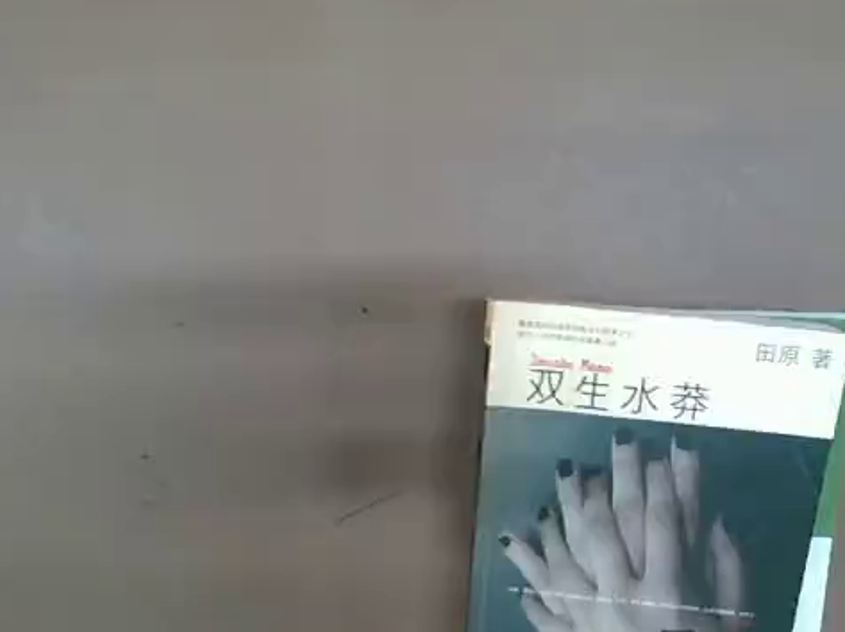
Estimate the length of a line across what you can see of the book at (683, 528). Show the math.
Physical span ≈ 18.5 cm
Endpoints: (477, 514), (831, 538)
Span in the image = √((831 - 477)² + (538 - 514)²) = 355 px
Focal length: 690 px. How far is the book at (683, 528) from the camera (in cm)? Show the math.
Distance from the camera = focal length · physical span / span in the image = 690 · 18.5 / 355 = 36.0 cm
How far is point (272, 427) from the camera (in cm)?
39.2
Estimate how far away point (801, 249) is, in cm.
36.7
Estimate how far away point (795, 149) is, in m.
0.356
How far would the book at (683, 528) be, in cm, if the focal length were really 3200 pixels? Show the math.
Distance from the camera = focal length · physical span / span in the image = 3200 · 18.5 / 355 = 166.8 cm
